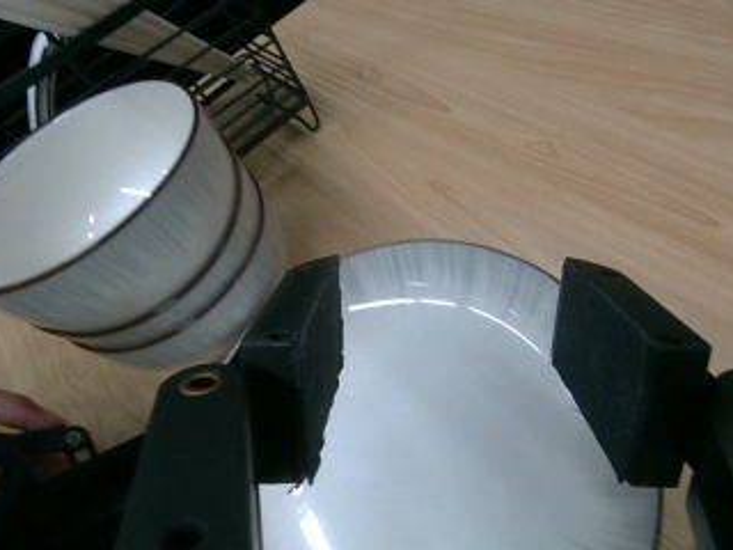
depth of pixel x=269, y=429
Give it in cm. Approximately 8 centimetres.
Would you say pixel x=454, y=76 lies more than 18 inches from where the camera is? no
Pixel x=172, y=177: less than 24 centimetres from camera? yes
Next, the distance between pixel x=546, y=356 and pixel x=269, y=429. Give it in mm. Best guess: 155 millimetres.
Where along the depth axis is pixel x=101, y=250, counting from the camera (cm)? Roughly 17 centimetres from the viewpoint.
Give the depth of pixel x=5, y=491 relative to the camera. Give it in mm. 56 millimetres, roughly.
